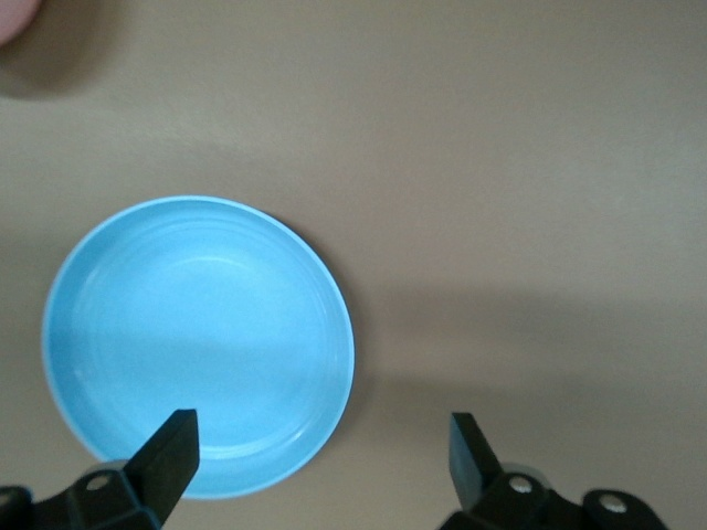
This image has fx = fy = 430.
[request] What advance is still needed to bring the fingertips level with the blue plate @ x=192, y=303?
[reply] Estimated 12.6 centimeters.
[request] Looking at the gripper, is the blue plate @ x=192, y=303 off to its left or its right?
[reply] The blue plate @ x=192, y=303? left.
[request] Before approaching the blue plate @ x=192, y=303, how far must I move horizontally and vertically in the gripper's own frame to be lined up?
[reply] It's 9.7 centimeters left and 2.1 centimeters up in the gripper's frame.
